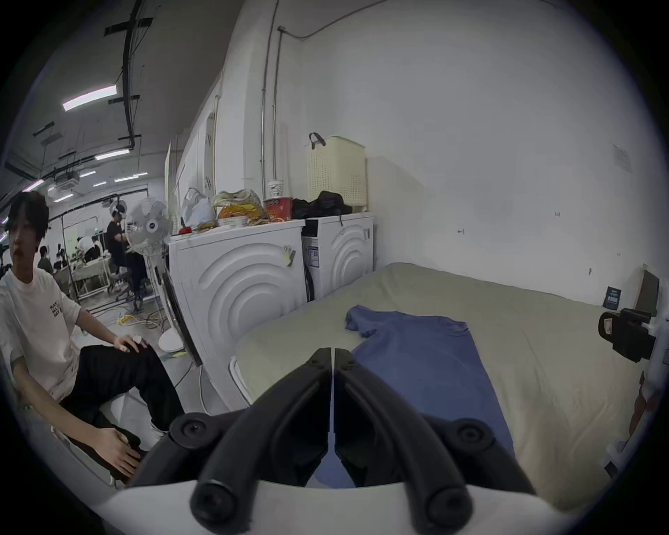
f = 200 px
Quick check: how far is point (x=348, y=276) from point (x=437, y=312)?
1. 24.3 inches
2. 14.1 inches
1
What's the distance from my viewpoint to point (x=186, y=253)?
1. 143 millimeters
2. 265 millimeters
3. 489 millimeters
3
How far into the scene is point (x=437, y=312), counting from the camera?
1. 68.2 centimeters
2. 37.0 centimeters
1
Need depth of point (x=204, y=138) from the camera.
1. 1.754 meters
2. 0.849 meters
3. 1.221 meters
1
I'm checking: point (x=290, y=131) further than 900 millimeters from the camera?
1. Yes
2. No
1
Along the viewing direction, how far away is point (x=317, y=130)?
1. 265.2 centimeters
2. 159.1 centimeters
2
